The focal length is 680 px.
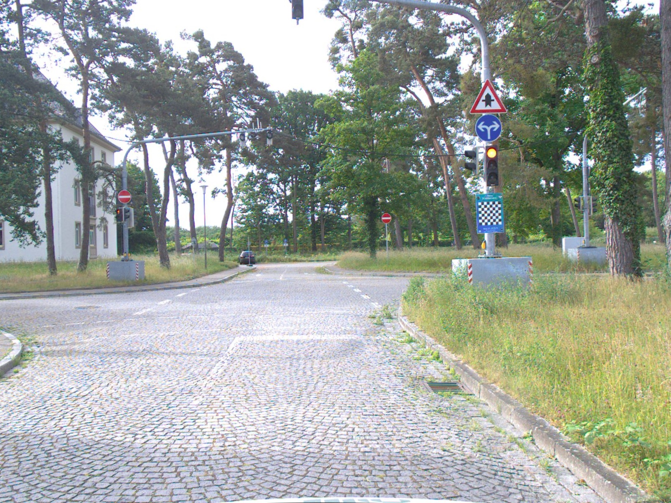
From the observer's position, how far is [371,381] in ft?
26.1

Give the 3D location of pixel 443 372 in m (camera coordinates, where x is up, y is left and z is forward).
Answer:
(-1.47, -1.38, 8.70)

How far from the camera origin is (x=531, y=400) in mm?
6499

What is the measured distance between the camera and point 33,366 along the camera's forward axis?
10187mm

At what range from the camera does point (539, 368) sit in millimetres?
6699

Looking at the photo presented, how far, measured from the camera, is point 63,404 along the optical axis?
7.02 metres

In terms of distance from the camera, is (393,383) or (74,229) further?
(74,229)

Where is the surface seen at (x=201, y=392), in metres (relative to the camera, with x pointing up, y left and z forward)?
(-1.44, 1.45, 7.25)

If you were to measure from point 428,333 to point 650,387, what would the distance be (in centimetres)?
608

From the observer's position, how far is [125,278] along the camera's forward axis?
31.2m

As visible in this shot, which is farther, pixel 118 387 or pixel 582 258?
pixel 582 258

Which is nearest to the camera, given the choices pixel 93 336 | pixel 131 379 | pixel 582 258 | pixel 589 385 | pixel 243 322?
pixel 589 385

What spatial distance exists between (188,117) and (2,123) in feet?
30.7

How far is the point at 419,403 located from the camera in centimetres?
693

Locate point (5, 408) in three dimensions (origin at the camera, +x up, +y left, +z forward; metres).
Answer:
(-1.59, 3.51, 7.14)

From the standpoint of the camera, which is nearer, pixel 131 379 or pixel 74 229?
pixel 131 379

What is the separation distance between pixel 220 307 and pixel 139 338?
601cm

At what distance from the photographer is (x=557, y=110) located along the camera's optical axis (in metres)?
45.8

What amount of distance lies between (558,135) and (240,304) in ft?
95.3

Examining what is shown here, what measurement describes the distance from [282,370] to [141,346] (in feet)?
12.7

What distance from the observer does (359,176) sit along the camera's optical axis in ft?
139

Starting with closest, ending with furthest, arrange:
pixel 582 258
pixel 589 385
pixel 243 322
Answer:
1. pixel 589 385
2. pixel 243 322
3. pixel 582 258

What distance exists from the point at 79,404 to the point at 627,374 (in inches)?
210
